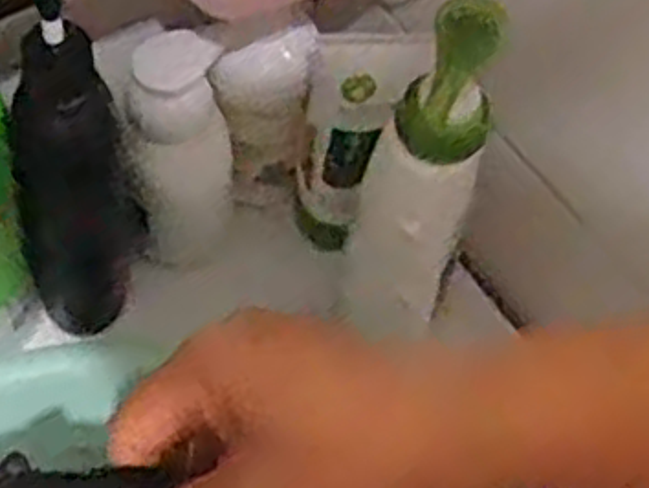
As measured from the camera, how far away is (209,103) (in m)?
0.540

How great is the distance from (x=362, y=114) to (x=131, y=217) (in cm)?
12.7

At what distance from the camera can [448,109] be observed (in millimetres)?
439

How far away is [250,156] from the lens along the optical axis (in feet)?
1.913

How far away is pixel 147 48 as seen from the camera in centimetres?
51.6

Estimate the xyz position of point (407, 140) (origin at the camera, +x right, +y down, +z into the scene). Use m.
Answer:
(0.033, -0.042, 0.457)

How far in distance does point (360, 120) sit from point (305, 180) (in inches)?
2.94

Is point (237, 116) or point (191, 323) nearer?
point (237, 116)

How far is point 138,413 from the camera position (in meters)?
0.355

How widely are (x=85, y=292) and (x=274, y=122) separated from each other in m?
0.130

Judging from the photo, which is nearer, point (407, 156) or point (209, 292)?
point (407, 156)

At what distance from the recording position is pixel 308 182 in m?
0.590

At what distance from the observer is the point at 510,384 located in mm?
340

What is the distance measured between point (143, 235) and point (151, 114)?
69mm

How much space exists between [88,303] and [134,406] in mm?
228

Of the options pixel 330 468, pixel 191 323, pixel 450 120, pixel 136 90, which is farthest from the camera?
pixel 191 323

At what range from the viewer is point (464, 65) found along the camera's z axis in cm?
42.6

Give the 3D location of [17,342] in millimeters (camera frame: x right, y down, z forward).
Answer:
(-154, 49, 560)

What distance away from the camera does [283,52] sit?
21.57 inches

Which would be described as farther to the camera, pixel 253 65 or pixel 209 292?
pixel 209 292

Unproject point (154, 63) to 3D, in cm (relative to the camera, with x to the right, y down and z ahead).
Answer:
(-7.9, -8.4, 51.9)

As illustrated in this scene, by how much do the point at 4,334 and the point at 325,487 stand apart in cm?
27.8

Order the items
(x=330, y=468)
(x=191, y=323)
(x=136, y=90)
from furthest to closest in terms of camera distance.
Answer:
(x=191, y=323)
(x=136, y=90)
(x=330, y=468)
